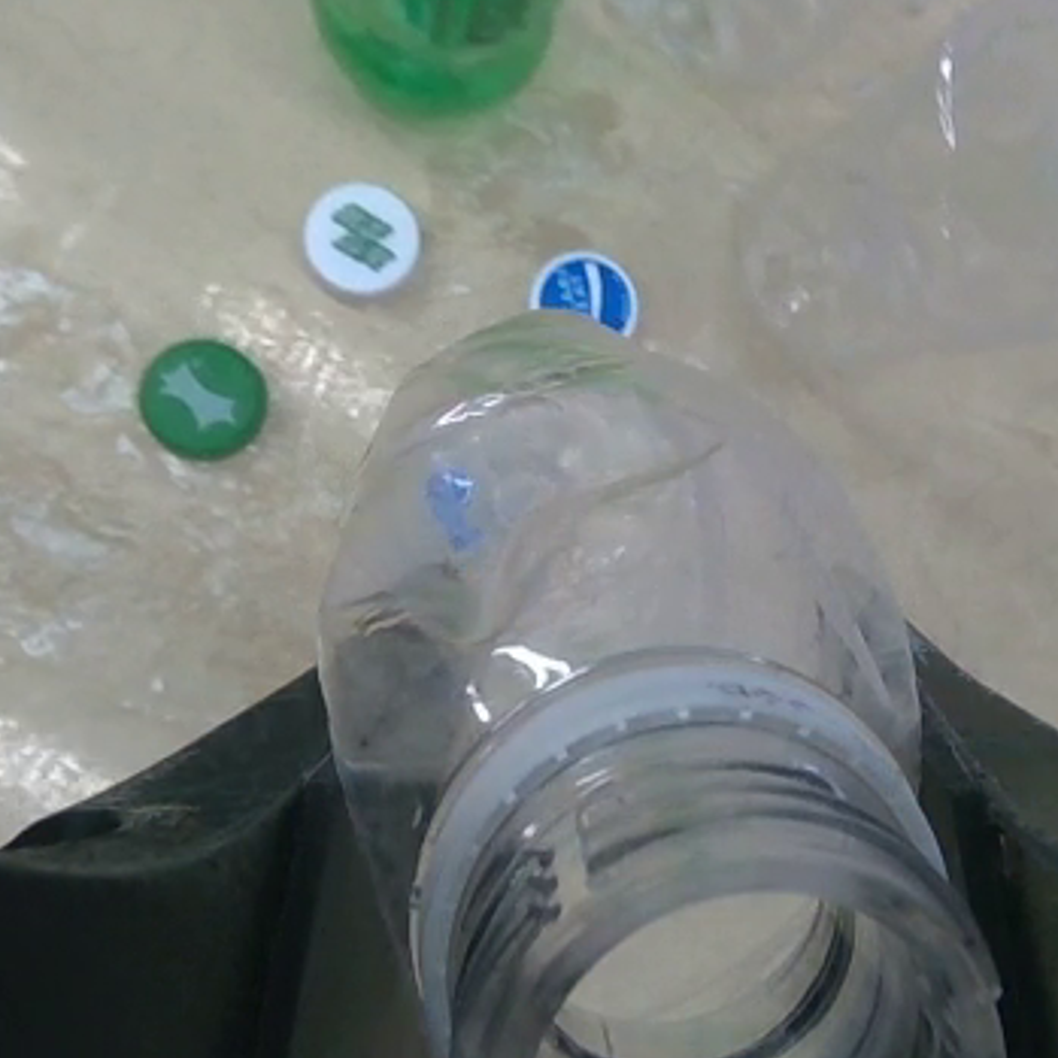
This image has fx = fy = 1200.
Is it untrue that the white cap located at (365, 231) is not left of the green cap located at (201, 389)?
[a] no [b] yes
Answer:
[a] no
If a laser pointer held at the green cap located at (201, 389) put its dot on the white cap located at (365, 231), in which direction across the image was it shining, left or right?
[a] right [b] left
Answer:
[a] right
